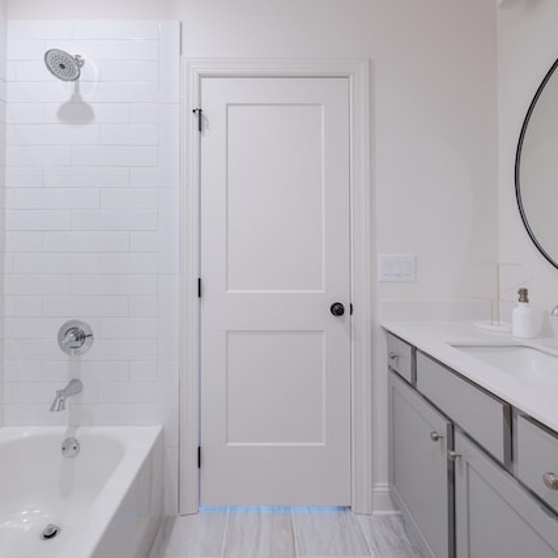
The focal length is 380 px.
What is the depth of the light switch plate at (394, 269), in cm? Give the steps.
Opposite edges: (377, 267), (415, 267)
Actual span ~ 18.7 cm
Span in the image = 415 - 377 = 38 px
Depth = focal length * actual span / span in the image = 380 * 18.7 / 38 = 187.0 cm
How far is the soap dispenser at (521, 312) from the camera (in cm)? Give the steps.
Opposite edges: (523, 287), (523, 338)
Actual span ~ 20.1 cm
Span in the image = 338 - 287 = 51 px
Depth = focal length * actual span / span in the image = 380 * 20.1 / 51 = 149.8 cm
